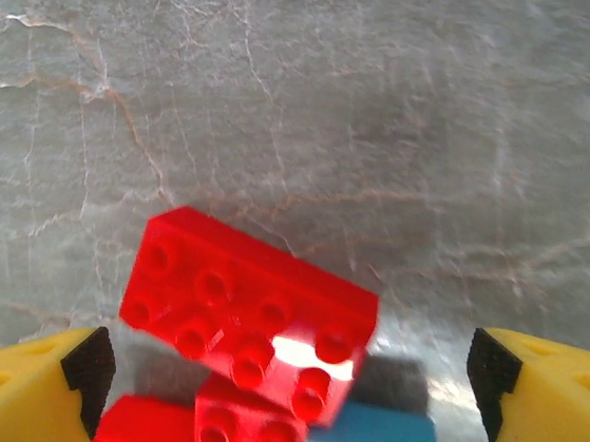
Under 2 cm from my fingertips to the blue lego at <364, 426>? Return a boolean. False
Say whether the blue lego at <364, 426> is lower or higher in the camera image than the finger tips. Lower
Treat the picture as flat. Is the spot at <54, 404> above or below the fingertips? Below
